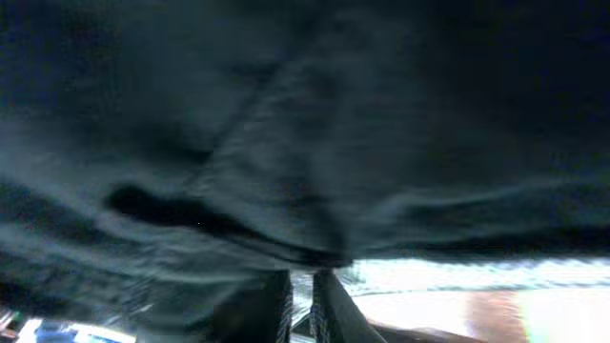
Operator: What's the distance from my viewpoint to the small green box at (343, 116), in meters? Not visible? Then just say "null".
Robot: null
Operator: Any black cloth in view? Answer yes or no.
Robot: yes
